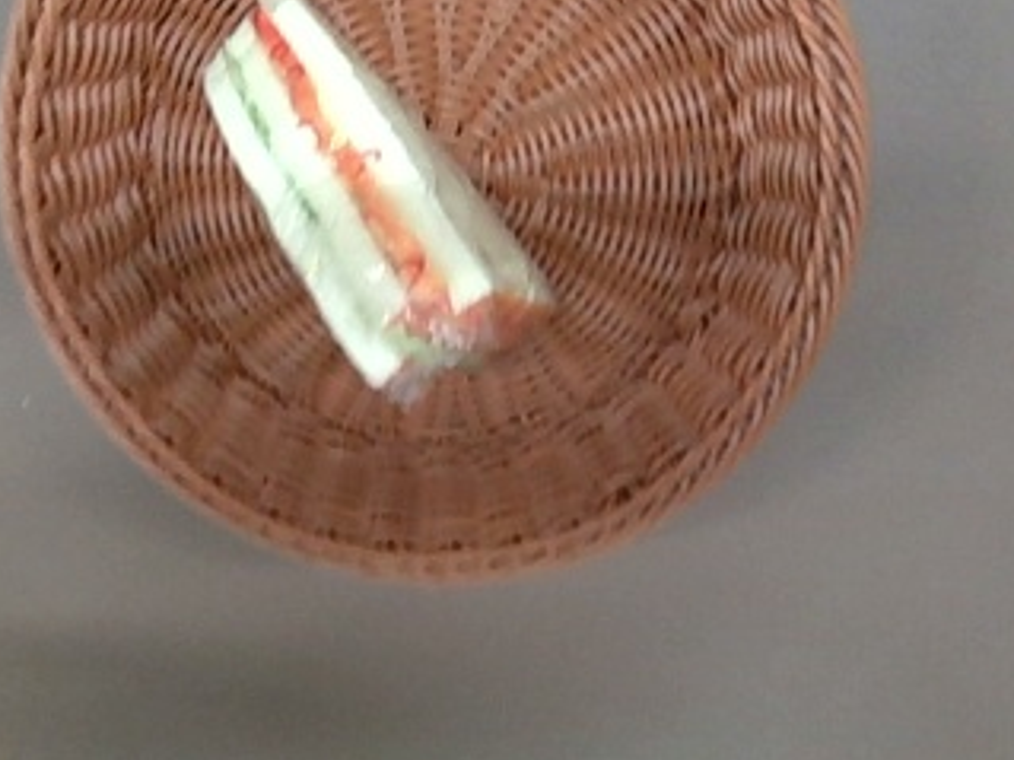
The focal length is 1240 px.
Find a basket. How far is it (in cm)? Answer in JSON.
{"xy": [675, 290], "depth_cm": 46.8}
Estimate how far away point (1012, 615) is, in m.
0.533
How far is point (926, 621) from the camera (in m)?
0.534
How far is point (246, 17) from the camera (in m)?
0.423
